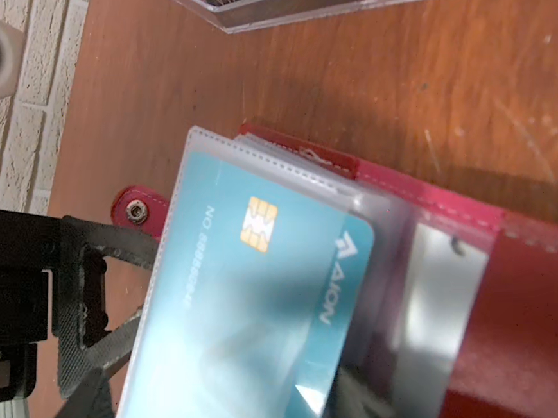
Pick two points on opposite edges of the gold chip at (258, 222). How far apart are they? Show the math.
Actual size ~ 1.1 cm
Edge pixels: (251, 247), (266, 200)
Size in pixels = sqrt((266 - 251)**2 + (247 - 200)**2) = 49 px
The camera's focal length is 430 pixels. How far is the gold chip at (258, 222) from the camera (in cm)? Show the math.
Distance = focal length * actual size / size in pixels = 430 * 1.1 / 49 = 9.7 cm
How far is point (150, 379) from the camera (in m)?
0.120
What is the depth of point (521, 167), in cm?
8.1
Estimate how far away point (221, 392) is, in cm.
10.5
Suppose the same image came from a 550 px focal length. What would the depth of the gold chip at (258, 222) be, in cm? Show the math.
Distance = focal length * actual size / size in pixels = 550 * 1.1 / 49 = 12.3 cm
